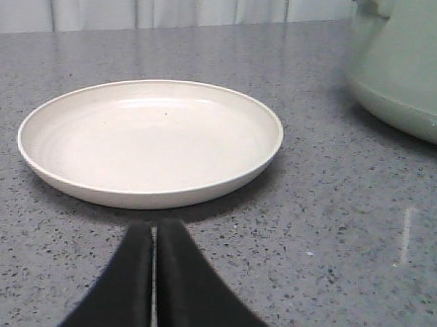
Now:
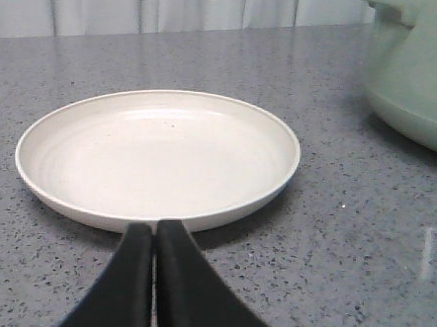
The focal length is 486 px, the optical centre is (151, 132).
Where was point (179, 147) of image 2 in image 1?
[171, 133]
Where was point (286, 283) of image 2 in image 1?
[266, 250]
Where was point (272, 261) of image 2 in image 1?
[254, 231]
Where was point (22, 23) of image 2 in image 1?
[21, 19]
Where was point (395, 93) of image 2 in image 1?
[374, 81]
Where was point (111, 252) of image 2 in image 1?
[106, 224]
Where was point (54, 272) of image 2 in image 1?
[54, 242]
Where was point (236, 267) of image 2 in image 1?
[221, 236]
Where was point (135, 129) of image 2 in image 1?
[130, 117]
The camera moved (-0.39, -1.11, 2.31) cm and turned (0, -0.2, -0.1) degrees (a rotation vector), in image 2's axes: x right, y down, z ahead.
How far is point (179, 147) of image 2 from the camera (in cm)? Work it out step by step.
Match in image 1: (171, 133)
Lens distortion: small
Corrected for the turn = (171, 133) rotated by (0, 0.2, 0.1) degrees = (173, 133)
Parallax in y = 133 - 147 = -14 px
Pixels from centre = 133 - 132 = 1 px
Depth = (focal length * move down - pixels from centre * move ahead) / parallax = (486 * (-1.11) - 1 * 2.31) / (-14) = (-539.46 - 2.31) / (-14) = -541.77 / (-14) = 38.7 cm
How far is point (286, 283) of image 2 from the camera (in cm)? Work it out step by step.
Match in image 1: (266, 250)
Lens distortion: small
Corrected for the turn = (266, 250) rotated by (0, 0.2, 0.1) degrees = (268, 250)
Parallax in y = 250 - 283 = -33 px
Pixels from centre = 250 - 132 = 118 px
Depth = (focal length * move down - pixels from centre * move ahead) / parallax = (486 * (-1.11) - 118 * 2.31) / (-33) = (-539.46 - 272.58) / (-33) = -812.04 / (-33) = 24.6 cm
